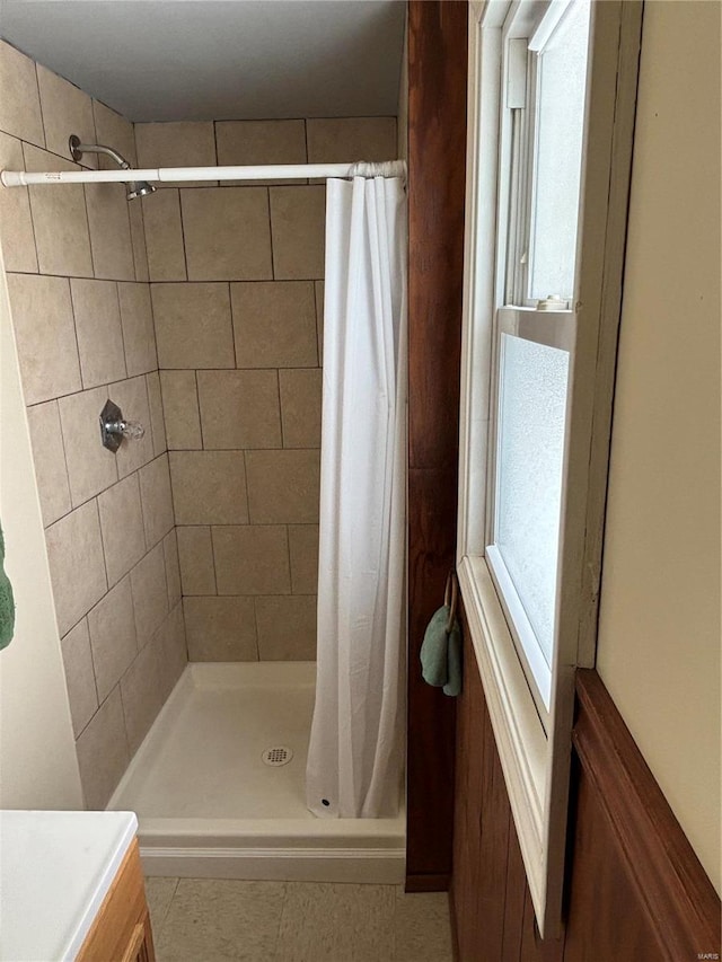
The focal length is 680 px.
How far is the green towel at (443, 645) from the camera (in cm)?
148.8
